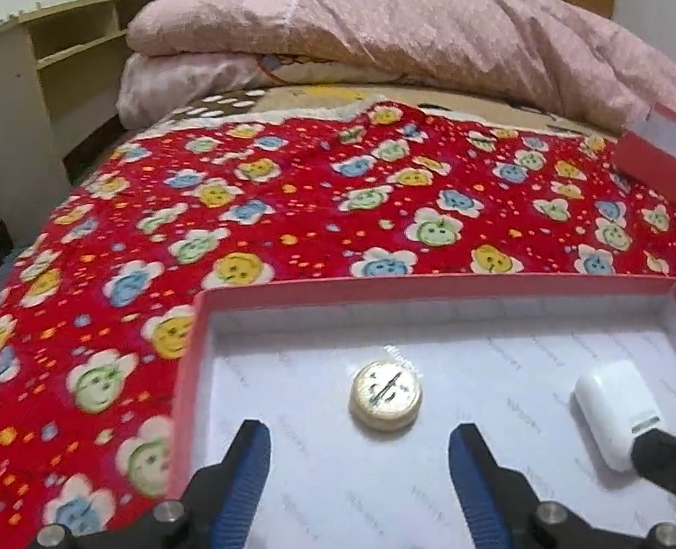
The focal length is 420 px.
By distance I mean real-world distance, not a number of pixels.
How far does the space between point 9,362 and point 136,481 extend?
12.3 centimetres

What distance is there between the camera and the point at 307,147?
389mm

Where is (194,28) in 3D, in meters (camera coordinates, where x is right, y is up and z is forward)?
(-0.244, 0.424, 0.591)

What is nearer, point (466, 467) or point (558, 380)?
point (466, 467)

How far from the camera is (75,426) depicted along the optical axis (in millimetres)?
167

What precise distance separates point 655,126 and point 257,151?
0.535 m

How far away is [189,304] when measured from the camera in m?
0.225

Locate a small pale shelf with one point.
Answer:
(34, 64)

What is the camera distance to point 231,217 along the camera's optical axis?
0.965 ft

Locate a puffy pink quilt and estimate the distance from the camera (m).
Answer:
(388, 29), 0.599 m

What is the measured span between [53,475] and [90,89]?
1884mm

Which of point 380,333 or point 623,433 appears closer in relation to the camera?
point 623,433

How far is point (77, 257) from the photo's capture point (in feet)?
0.878

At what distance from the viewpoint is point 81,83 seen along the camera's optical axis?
1.361 metres

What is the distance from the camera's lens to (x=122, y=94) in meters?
0.661

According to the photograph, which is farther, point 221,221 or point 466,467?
point 221,221

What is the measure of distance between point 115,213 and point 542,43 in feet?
2.270

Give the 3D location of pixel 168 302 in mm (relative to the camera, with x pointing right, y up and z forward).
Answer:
(-98, -14, 226)

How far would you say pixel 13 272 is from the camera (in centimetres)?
27.4

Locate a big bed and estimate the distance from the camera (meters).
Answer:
(306, 214), 0.293 meters
